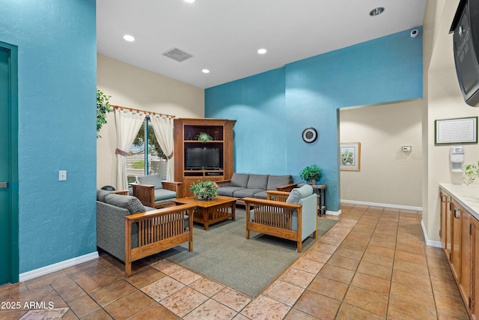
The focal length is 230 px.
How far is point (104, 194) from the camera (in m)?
3.037
